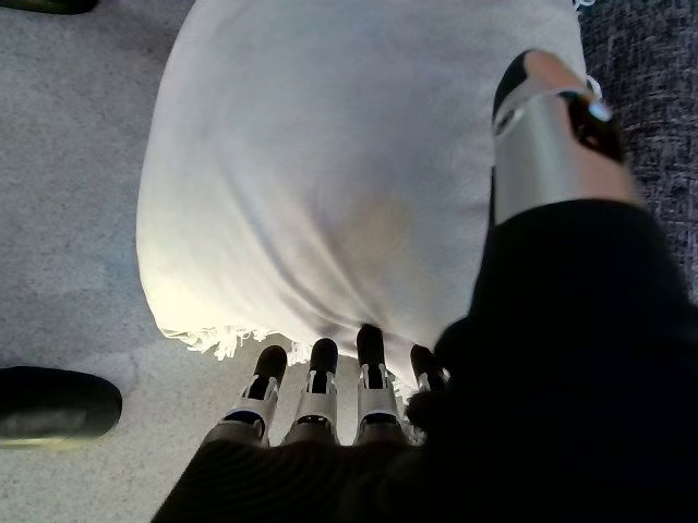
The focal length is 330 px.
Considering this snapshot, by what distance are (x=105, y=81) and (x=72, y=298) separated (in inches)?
9.66

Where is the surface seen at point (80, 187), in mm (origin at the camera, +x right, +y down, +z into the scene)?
(-288, -83, 362)

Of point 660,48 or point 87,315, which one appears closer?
point 660,48

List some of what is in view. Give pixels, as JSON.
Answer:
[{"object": "cushion", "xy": [328, 185]}]

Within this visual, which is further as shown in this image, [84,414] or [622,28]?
[84,414]

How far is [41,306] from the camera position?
34.0 cm

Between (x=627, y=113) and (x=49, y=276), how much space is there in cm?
50.4

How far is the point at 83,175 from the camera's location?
0.364 meters

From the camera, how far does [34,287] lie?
1.109 ft

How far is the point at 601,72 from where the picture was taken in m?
0.211

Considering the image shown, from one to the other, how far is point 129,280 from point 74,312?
0.192 feet

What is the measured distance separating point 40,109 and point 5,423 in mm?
314

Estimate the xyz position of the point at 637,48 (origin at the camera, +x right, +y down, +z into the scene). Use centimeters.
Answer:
(17.3, -12.8, 19.7)

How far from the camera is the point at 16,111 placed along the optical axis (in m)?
0.338

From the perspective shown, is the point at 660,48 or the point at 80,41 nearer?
the point at 660,48

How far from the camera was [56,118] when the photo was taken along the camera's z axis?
35.4 cm

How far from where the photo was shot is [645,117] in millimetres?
188

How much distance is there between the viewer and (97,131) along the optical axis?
14.67 inches
